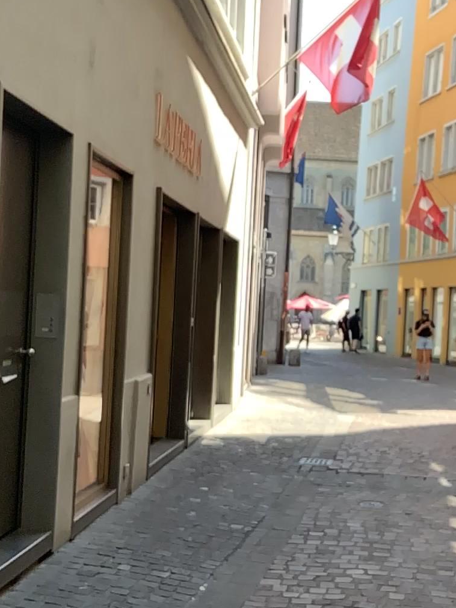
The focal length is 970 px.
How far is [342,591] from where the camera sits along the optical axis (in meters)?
4.90

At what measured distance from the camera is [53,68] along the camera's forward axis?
4.98 metres

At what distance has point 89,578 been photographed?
16.2ft

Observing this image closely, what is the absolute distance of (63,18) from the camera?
5.06 m
